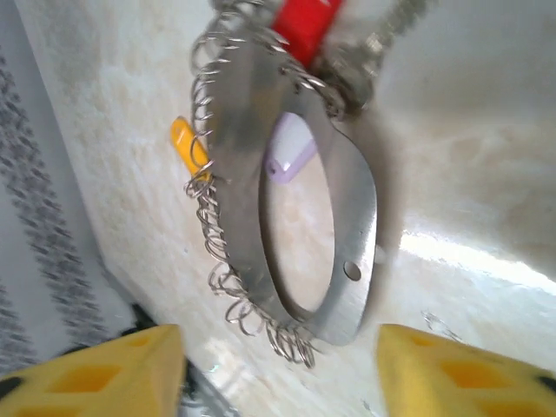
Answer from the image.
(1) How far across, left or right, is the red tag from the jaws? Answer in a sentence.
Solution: Measured sideways from the fingers, the position of the red tag is 0.9 cm right.
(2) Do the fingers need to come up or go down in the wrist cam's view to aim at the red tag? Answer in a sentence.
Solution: In the camera picture, the jaws need to travel toward the red tag by going up.
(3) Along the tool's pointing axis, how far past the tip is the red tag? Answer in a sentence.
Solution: Along the tool axis, the red tag sits beyond the tool tip by 7.1 cm.
